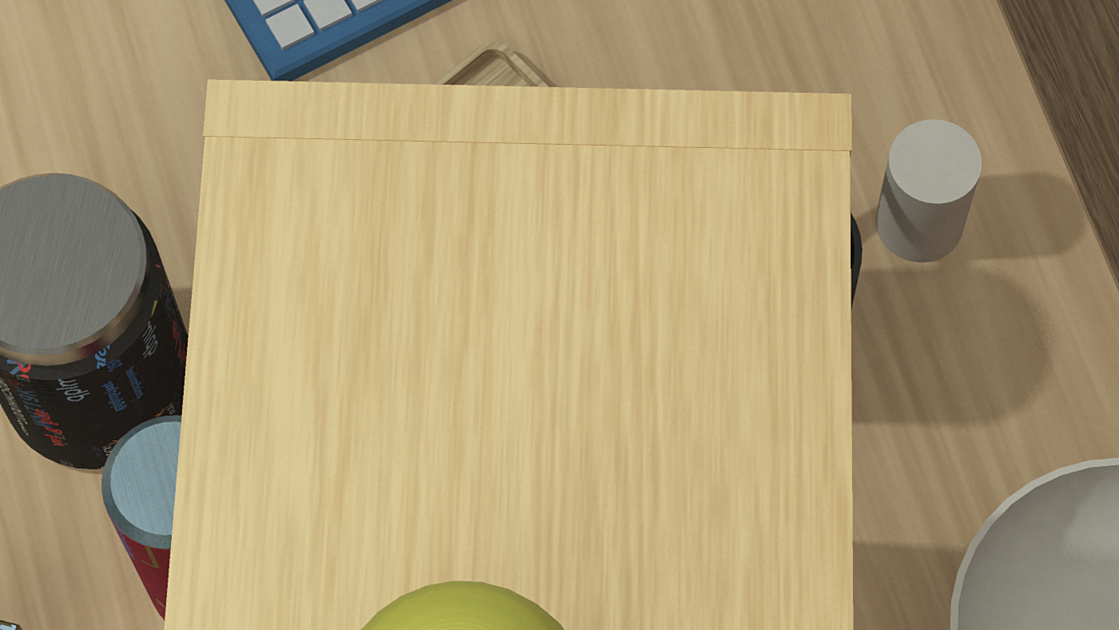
- Camera-wise, the jar at pixel (83, 320) or the surface at (274, 435), which is closer?
A) the surface at (274, 435)
B) the jar at pixel (83, 320)
- A) the surface at (274, 435)
- Of the surface at (1017, 33) and the cylinder at pixel (927, 190), which lies nearer to the camera?
A) the cylinder at pixel (927, 190)
B) the surface at (1017, 33)
- A) the cylinder at pixel (927, 190)
- How much is the distance from the cylinder at pixel (927, 190) to the surface at (863, 181)?
A) 7 cm
B) 4 cm
- A) 7 cm
- Camera-to-surface at (1029, 129) range?
A) 130 cm
B) 65 cm
- A) 130 cm
- Between the jar at pixel (83, 320) and the surface at (1029, 129), how far is it?
A) 185 cm
B) 44 cm
C) 90 cm
- B) 44 cm
- What depth would a depth sensor at the camera report for the surface at (166, 414)?
A) 64 cm
B) 122 cm
- B) 122 cm
- Check whether the distance from the camera to the surface at (475, 80) is below 90 cm.
A) Yes
B) No
- B) No
- Please tell me the depth of the surface at (863, 181) as seen from the camera.
A) 129 cm
B) 60 cm
- A) 129 cm
